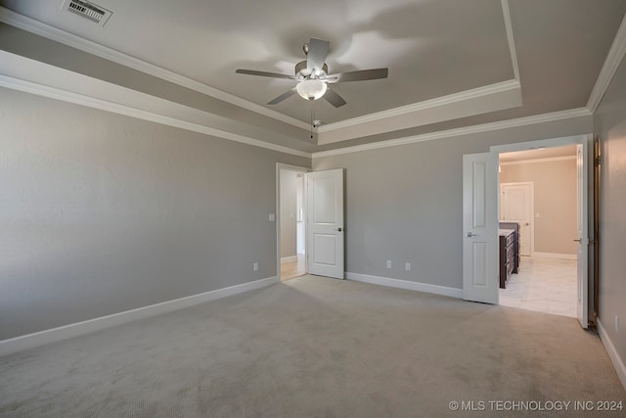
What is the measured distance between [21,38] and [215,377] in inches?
117

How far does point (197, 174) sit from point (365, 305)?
2862mm

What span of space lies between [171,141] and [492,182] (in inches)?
165

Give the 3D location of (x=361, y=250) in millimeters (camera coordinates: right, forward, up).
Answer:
(861, 5176, -731)

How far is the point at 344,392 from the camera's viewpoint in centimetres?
201

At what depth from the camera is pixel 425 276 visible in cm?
448

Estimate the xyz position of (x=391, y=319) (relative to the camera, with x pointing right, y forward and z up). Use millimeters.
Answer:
(900, 3324, -1263)

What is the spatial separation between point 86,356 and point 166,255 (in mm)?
1348

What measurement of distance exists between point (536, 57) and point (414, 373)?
2616 millimetres

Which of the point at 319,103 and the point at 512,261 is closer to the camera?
the point at 319,103

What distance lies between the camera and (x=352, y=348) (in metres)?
2.64

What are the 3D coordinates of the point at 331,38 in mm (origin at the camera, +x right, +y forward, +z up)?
(154, 2473, 1446)

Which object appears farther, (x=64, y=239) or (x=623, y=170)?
(x=64, y=239)

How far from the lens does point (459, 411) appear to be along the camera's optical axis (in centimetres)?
182

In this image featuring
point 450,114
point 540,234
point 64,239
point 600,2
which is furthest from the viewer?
point 540,234

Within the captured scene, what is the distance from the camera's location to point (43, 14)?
2152 millimetres

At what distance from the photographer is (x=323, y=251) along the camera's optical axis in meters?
5.53

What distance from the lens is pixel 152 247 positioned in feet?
11.5

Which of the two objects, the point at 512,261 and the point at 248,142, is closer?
the point at 248,142

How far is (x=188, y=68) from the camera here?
296 centimetres

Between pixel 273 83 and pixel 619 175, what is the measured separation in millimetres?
3228

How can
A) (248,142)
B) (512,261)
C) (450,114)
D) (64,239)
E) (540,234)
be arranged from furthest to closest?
(540,234)
(512,261)
(248,142)
(450,114)
(64,239)

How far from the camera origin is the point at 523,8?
1737 millimetres
